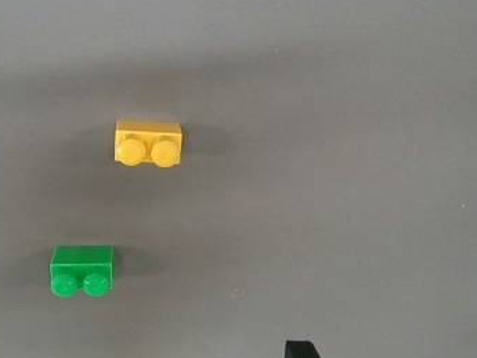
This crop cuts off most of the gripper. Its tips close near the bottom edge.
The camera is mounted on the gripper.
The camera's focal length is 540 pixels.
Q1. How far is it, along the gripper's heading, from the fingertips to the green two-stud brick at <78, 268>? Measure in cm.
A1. Estimated 37.5 centimetres.

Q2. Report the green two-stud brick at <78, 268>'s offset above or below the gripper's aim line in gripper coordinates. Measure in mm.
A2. Go 91 millimetres down.

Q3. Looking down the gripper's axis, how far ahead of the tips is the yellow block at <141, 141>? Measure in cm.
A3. Close to 33.4 centimetres.

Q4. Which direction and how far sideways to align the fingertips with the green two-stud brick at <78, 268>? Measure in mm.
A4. That's 77 millimetres to the left.

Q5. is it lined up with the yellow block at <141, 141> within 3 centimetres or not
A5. no

